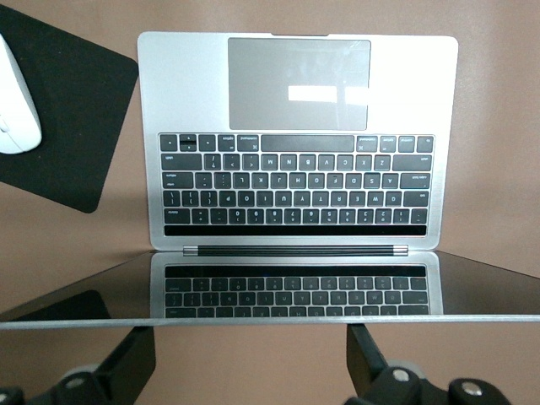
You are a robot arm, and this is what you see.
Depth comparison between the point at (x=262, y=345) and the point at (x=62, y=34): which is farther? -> the point at (x=262, y=345)
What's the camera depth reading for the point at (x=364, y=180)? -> 0.331 m
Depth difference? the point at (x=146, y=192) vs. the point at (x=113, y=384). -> 0.222 m
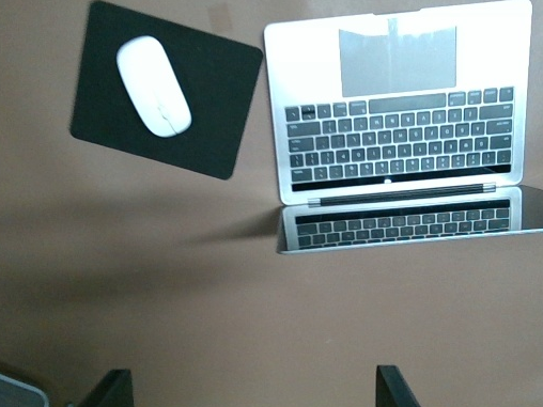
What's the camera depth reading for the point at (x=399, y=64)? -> 0.482 m
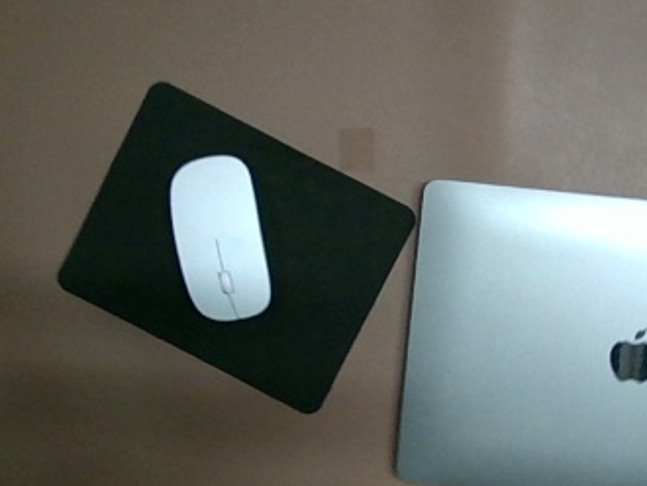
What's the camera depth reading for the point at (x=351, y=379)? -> 0.533 m
